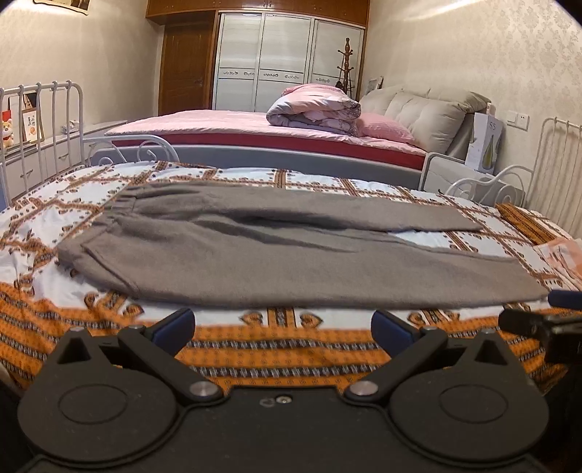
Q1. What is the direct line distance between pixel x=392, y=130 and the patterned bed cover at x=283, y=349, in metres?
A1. 1.61 m

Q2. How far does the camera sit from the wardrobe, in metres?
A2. 3.33 m

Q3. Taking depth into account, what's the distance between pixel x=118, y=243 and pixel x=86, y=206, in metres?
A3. 0.27 m

